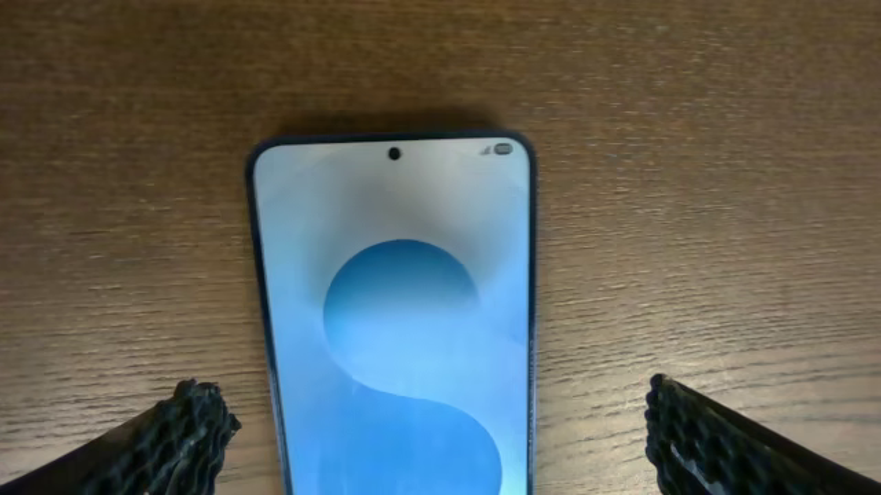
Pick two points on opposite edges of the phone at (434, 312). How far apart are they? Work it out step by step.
True size ≈ 7.6 cm
Opposite edges: (263, 312), (533, 312)
Apparent size = 533 - 263 = 270 px
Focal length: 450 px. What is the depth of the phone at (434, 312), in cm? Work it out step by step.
Depth = focal length × true size / apparent size = 450 × 7.6 / 270 = 12.7 cm
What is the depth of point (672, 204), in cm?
14.0
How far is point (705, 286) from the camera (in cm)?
14.7
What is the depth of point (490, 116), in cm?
12.7
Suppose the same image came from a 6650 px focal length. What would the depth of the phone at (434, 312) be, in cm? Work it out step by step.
Depth = focal length × true size / apparent size = 6650 × 7.6 / 270 = 187.2 cm
